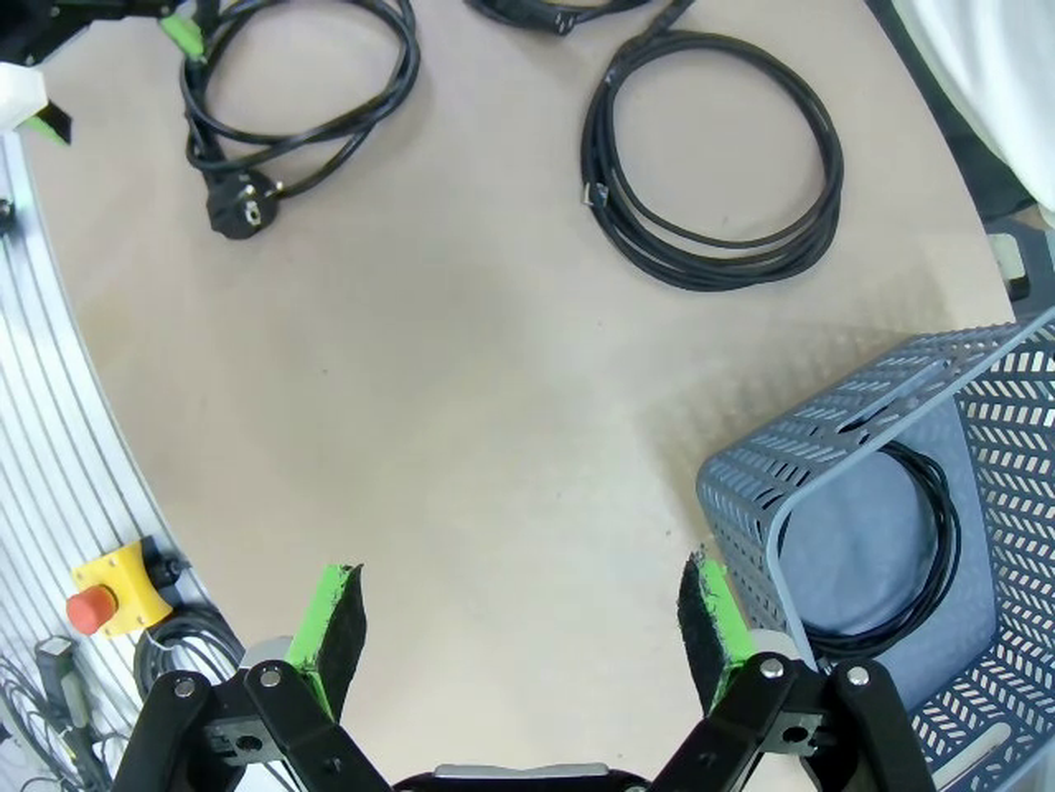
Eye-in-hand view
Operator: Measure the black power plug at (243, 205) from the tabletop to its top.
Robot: 0.033 metres
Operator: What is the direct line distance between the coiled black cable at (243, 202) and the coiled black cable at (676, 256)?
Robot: 0.240 metres
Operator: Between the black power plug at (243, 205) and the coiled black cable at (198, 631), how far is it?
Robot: 0.392 metres
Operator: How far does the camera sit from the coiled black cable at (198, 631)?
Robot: 0.465 metres
